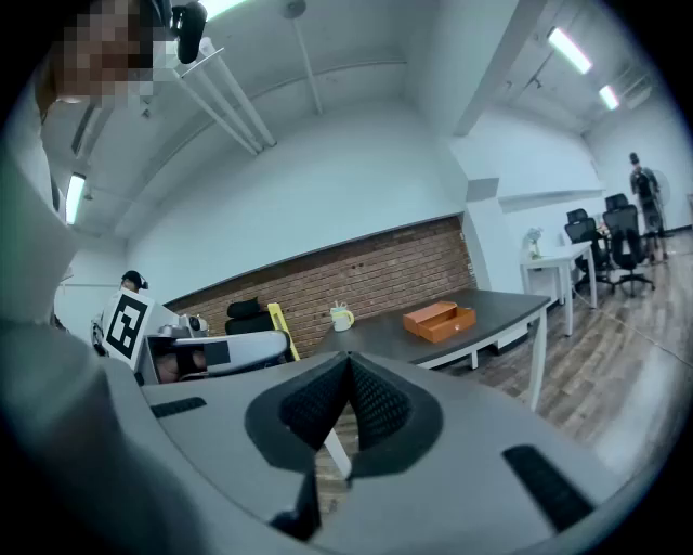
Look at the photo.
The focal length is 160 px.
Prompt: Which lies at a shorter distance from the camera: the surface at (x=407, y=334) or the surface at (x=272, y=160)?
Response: Of the surface at (x=407, y=334) and the surface at (x=272, y=160), the lower depth value goes to the surface at (x=407, y=334).

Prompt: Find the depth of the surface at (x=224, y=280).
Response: Measured from the camera, the surface at (x=224, y=280) is 1.46 m away.

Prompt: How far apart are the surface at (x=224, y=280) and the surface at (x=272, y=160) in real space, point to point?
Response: Going straight from the surface at (x=224, y=280) to the surface at (x=272, y=160) covers 1.35 m.

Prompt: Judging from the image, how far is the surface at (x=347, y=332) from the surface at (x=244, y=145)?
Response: The surface at (x=347, y=332) and the surface at (x=244, y=145) sit about 2.08 m from each other.

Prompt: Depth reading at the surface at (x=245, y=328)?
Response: The surface at (x=245, y=328) is at a depth of 1.35 m.

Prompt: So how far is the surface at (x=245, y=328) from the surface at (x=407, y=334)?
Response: The distance separating the surface at (x=245, y=328) and the surface at (x=407, y=334) is roughly 1.41 m.

